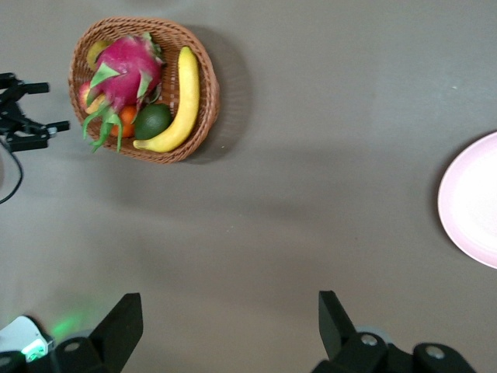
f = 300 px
(1) need to line the fingers up with the long yellow banana at pixel 183,102, which way, left or right? Tell me briefly.
Solution: Going by the photo, left.
(2) Fingertips: closer than 30 inches to the pink plate at pixel 474,202? Reply YES or NO.
Solution: YES.
(3) Up or down, going by the wrist camera, to point the end effector at the long yellow banana at pixel 183,102? Tell me briefly.
Solution: In the picture, up.
